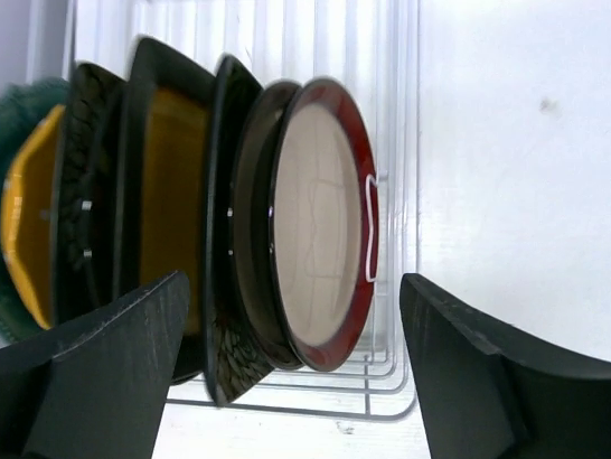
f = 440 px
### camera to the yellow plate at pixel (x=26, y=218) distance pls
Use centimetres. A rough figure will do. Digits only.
26

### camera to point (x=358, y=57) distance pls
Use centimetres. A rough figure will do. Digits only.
43

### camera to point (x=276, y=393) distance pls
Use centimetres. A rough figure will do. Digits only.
42

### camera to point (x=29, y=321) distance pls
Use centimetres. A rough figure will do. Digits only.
29

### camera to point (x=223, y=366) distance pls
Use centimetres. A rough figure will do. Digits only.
23

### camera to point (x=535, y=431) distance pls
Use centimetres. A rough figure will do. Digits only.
6

